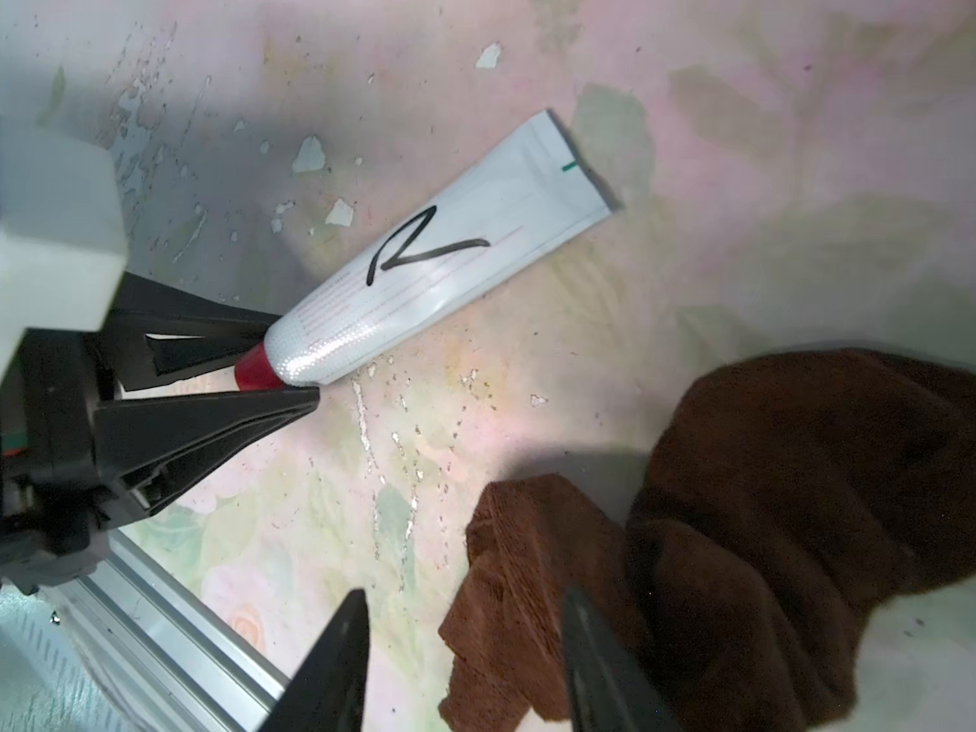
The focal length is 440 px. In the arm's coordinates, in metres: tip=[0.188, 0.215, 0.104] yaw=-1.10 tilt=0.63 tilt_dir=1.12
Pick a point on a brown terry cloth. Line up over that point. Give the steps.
Brown terry cloth: pixel (541, 540)
Going straight down, the gripper lands at: (521, 517)
Offset right in the picture ~ 0.008 m
Offset up in the picture ~ -0.005 m
Picture right, in the arm's axes = (cos(yaw), sin(yaw)) = (cos(-1.10), sin(-1.10)) = (0.454, -0.891)
Picture up, in the arm's axes = (-sin(yaw), cos(yaw)) = (0.891, 0.454)
Move = offset right * picture right + offset up * picture up = 0.008 * (0.454, -0.891) + (-0.005) * (0.891, 0.454) = (-0.001, -0.009) m
Goal = tip + move = (0.188, 0.215) + (-0.001, -0.009) = (0.187, 0.206) m
Length of the move = sqrt((-0.001)**2 + (-0.009)**2) = 0.009 m
Already lined up (within 0.02 m)? 0.009 < 0.02, so yes
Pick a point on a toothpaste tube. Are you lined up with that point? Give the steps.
Toothpaste tube: pixel (523, 200)
Going straight down, the gripper lands at: (521, 517)
Offset right in the picture ~ -0.007 m
Offset up in the picture ~ 0.110 m
Picture right, in the arm's axes = (cos(yaw), sin(yaw)) = (cos(-1.10), sin(-1.10)) = (0.454, -0.891)
Picture up, in the arm's axes = (-sin(yaw), cos(yaw)) = (0.891, 0.454)
Move = offset right * picture right + offset up * picture up = -0.007 * (0.454, -0.891) + 0.110 * (0.891, 0.454) = (0.095, 0.056) m
Goal = tip + move = (0.188, 0.215) + (0.095, 0.056) = (0.283, 0.271) m
Length of the move = sqrt(0.095**2 + 0.056**2) = 0.110 m
Lined up (within 0.02 m)? 0.110 >= 0.02, so no
